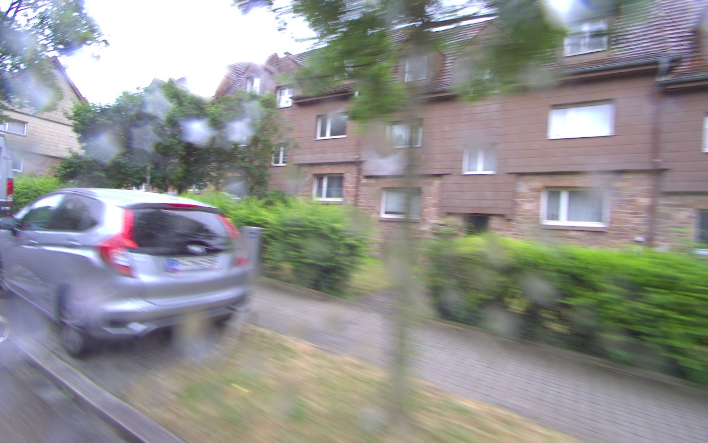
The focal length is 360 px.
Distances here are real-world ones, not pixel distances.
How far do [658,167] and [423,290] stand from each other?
9.00 m

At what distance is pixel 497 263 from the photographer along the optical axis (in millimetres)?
5199

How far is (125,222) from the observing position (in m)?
3.24

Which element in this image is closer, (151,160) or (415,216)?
(415,216)

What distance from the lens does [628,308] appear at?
4.37m

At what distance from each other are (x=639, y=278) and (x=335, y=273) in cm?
453

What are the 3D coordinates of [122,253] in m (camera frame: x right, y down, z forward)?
(-2.04, 0.18, 3.19)

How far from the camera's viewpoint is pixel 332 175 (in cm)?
1655

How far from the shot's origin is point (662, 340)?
4188 millimetres

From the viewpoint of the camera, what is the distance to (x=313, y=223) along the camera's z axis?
689 centimetres

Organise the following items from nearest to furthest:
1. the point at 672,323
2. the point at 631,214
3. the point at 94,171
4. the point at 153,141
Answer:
the point at 672,323
the point at 631,214
the point at 94,171
the point at 153,141

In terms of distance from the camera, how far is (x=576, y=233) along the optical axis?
11406 mm

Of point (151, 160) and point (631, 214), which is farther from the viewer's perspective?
point (151, 160)

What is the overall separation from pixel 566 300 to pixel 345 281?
3.68m

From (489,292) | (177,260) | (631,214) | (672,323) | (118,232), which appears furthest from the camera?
(631,214)

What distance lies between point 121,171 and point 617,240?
1554 centimetres

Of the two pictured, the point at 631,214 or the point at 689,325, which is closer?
the point at 689,325

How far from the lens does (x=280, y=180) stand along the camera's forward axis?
58.0 feet

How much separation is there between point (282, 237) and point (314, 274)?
101 centimetres

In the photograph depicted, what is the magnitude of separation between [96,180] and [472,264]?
468 inches

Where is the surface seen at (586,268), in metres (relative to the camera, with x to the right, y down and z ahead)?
(2.93, 0.46, 4.63)

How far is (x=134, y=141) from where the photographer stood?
12.3 metres

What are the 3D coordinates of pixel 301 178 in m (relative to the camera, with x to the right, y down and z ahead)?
(-2.53, -2.38, 17.17)
